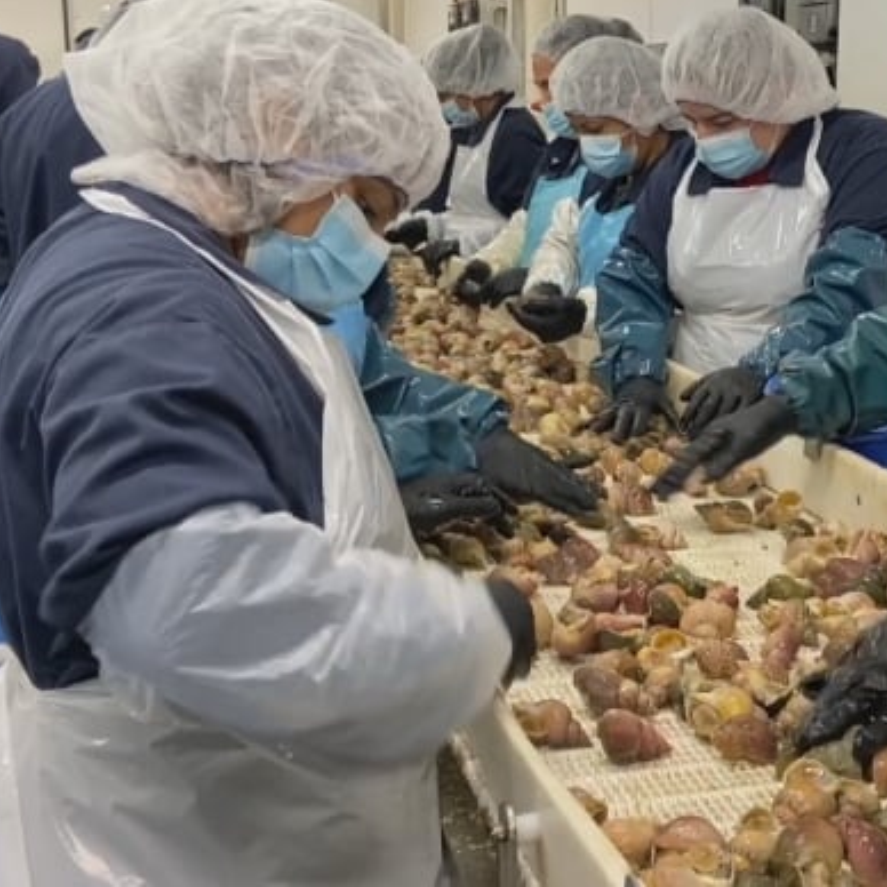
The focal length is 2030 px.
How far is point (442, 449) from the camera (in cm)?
218.0
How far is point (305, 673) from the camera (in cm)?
132.3
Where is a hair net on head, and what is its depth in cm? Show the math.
Location: (252, 101)
Endpoints: (74, 92), (440, 115)
Size in pixels = √((440 - 74)² + (115 - 92)²) = 367 px
True size ≈ 27.6 cm
Depth = focal length × true size / size in pixels = 2030 × 27.6 / 367 = 152.7 cm
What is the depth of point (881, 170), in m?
2.716
